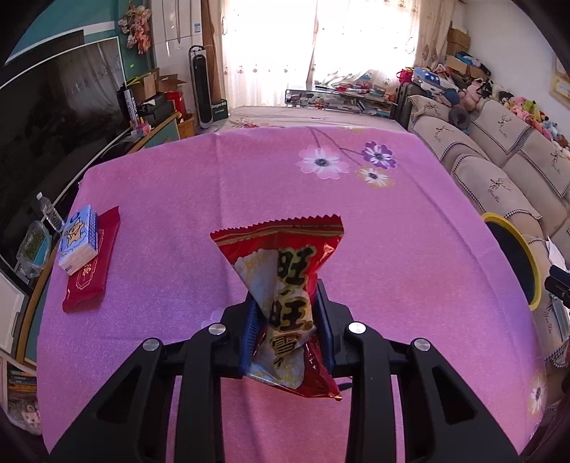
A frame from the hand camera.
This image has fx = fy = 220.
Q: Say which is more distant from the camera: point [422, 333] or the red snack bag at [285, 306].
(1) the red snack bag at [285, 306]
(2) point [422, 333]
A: 2
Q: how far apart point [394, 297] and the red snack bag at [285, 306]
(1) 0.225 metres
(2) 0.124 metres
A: 2
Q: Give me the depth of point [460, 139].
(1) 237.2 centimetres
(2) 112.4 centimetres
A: 2
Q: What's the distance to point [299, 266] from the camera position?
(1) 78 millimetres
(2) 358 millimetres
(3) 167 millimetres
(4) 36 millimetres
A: 1
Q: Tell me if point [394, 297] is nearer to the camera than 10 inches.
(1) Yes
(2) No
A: 1
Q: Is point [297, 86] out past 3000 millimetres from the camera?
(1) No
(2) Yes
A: 1
